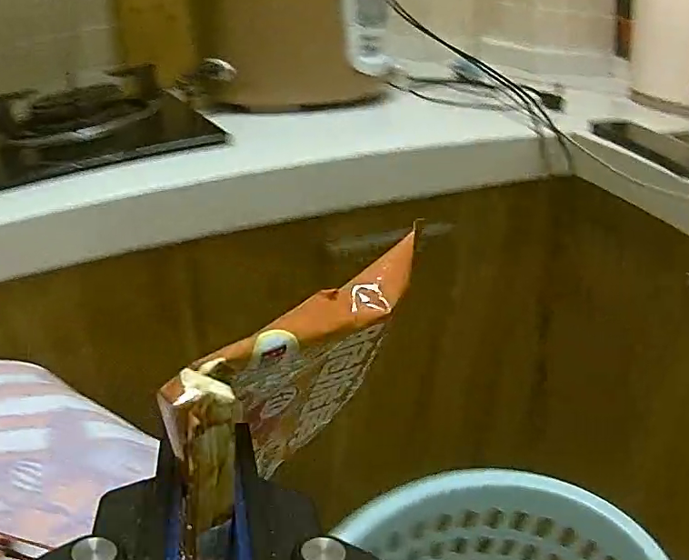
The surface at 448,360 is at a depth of sixty-eight centimetres.
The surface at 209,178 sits forty-four centimetres from the camera.
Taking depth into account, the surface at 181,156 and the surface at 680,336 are fifty-three centimetres apart.
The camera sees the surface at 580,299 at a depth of sixty-three centimetres.
